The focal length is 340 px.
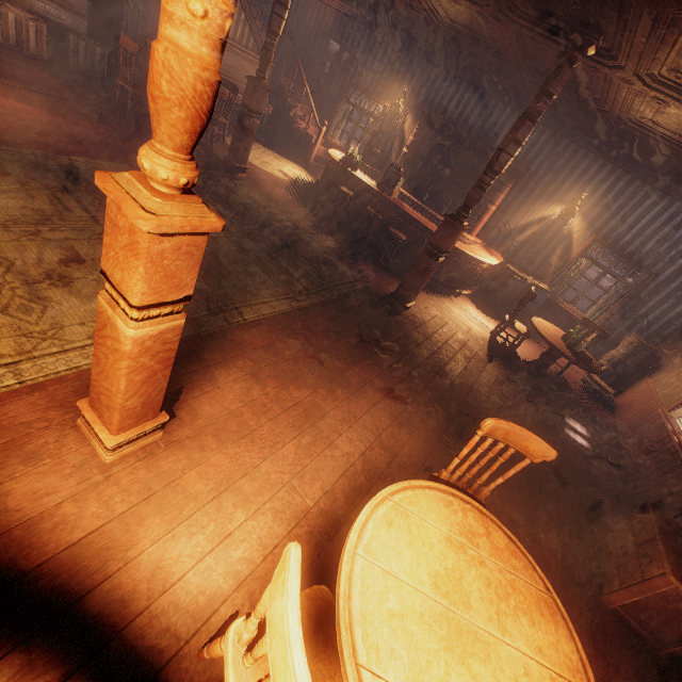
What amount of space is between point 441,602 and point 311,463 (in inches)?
55.3

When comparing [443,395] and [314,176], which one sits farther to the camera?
[314,176]

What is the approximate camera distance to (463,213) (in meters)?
4.84

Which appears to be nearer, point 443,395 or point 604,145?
point 443,395

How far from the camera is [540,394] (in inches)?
236

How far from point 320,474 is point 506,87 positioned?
9411 mm

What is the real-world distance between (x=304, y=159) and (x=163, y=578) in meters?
10.7

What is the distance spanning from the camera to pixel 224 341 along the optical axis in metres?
3.34

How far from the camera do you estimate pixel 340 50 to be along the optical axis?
10.1 m

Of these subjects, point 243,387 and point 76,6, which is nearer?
point 243,387

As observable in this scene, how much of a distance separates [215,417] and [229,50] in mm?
9759

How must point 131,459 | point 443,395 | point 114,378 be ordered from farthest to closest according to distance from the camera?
point 443,395
point 131,459
point 114,378

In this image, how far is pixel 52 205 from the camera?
3576 mm

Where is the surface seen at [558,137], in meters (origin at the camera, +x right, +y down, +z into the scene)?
(5.07, -4.72, 7.93)

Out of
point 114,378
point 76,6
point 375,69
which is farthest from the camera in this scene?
point 375,69

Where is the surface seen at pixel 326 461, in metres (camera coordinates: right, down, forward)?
(-0.12, 1.01, 2.86)

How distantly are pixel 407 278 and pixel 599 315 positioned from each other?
6041 mm

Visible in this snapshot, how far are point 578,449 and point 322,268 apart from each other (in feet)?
15.8

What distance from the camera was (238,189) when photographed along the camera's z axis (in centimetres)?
638

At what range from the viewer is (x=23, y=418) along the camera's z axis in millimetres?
2068

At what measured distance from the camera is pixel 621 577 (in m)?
3.15

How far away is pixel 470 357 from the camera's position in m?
5.77

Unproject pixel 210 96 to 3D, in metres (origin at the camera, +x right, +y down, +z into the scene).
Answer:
(-0.45, -0.83, 1.16)
